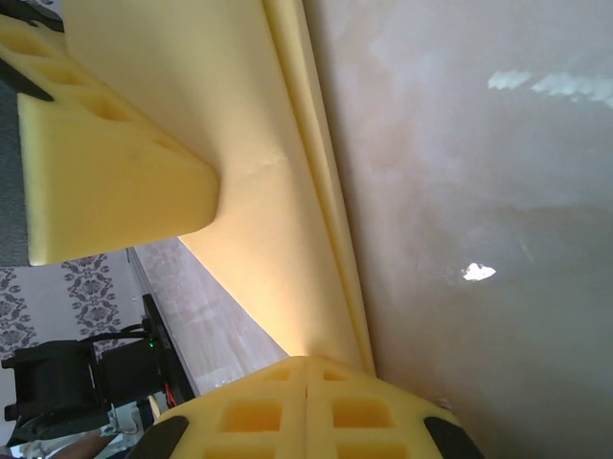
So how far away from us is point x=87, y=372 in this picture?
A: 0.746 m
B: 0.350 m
B
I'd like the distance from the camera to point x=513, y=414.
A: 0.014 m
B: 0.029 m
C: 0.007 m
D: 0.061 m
D
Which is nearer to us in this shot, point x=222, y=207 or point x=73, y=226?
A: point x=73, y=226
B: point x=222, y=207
A
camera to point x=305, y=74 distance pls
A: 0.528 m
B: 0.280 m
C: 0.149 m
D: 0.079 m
D
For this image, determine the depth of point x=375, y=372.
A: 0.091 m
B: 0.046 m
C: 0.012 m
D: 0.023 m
A
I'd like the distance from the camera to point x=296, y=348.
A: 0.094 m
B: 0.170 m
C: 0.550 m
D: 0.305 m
A
